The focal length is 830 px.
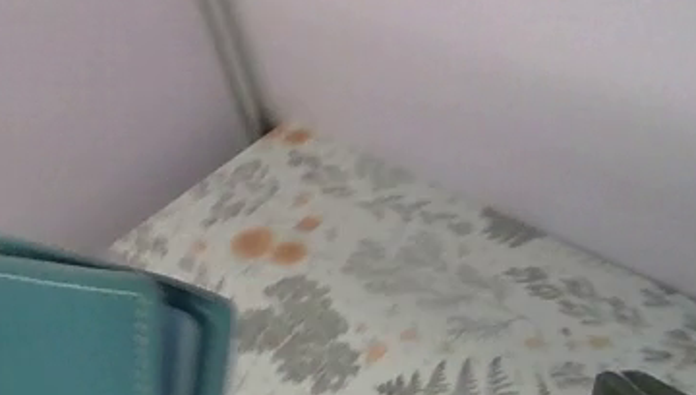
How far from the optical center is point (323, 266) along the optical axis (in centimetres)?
73.2

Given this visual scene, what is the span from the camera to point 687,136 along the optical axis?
555mm

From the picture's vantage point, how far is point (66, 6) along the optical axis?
72.6cm

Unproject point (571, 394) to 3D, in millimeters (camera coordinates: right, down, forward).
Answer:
(142, 127, 597)

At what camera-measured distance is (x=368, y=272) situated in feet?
2.35

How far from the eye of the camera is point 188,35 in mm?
836

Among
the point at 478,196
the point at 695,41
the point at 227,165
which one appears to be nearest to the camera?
the point at 695,41

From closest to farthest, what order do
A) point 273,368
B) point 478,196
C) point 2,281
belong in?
point 2,281
point 273,368
point 478,196

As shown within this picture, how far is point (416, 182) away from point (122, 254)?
0.29 metres

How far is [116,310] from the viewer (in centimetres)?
16.9

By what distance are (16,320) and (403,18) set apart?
1.769ft

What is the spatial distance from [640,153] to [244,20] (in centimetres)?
41.9

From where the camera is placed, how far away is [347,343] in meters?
0.66

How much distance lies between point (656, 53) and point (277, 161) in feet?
1.38

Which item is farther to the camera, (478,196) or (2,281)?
(478,196)

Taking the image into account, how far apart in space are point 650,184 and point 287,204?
32.9 cm

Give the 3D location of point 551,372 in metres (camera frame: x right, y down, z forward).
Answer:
(0.133, 0.117, 0.611)

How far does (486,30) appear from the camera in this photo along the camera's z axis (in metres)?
0.62

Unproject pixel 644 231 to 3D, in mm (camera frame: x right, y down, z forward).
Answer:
(202, 22, 633)

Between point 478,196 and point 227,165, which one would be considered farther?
point 227,165

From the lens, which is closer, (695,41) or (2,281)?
(2,281)

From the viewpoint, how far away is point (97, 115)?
2.594 feet

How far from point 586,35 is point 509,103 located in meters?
0.10
